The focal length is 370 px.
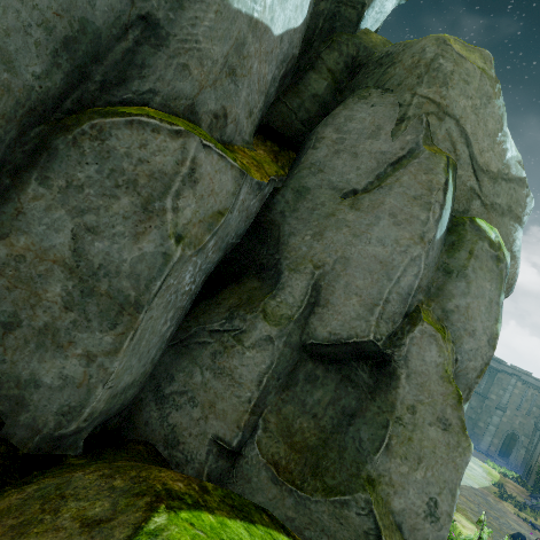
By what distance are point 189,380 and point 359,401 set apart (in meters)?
2.18

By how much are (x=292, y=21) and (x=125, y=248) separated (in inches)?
198

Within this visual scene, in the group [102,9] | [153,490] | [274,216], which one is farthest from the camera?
[274,216]

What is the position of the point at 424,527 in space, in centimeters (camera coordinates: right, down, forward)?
(165, 275, 416)

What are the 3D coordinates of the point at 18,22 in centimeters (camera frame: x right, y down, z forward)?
(-196, -193, 269)

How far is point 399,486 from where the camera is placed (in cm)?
416

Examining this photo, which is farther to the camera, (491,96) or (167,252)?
(491,96)

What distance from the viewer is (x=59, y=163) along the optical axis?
3360mm

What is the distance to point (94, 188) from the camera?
3.44 metres

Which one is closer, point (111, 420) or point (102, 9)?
point (102, 9)

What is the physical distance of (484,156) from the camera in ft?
19.5

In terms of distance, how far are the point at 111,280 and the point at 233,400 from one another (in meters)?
2.14

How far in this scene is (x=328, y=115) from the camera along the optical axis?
22.1ft

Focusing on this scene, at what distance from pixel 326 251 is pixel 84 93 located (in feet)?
11.2

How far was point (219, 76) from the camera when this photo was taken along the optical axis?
14.8 feet

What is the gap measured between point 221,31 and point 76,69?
1.74 m

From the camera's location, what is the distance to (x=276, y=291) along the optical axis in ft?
16.4

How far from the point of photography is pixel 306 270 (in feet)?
16.4

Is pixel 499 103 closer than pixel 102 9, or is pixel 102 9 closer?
pixel 102 9

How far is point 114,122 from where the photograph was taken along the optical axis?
3487mm

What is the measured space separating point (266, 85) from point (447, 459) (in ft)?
19.3

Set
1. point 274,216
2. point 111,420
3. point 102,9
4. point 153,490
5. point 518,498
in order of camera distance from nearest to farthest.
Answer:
point 153,490 → point 102,9 → point 111,420 → point 274,216 → point 518,498

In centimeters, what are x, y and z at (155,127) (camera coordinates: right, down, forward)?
(-116, -144, 360)
